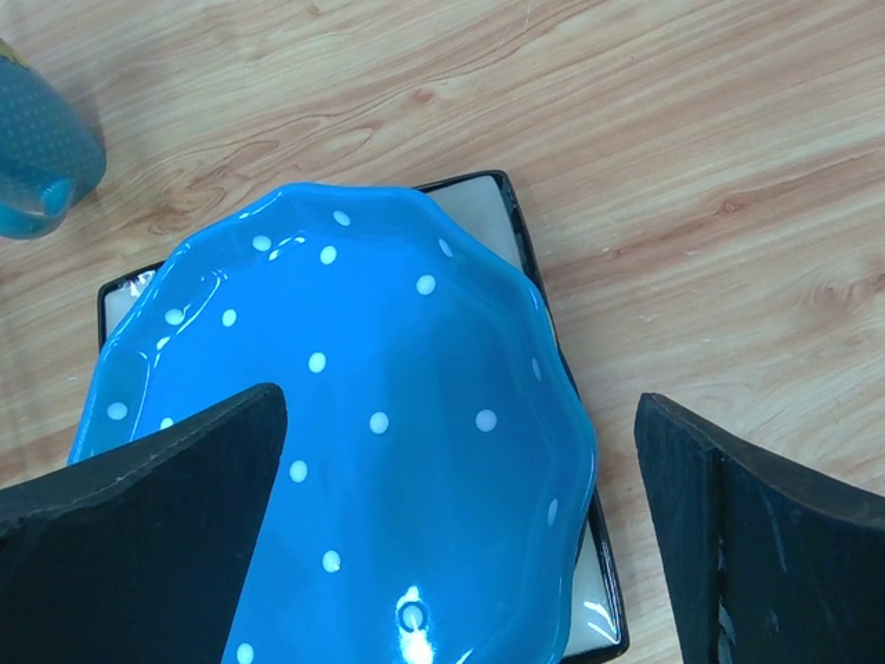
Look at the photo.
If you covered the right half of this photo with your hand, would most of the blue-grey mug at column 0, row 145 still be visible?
yes

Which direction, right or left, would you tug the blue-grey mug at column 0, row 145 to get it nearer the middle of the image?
right

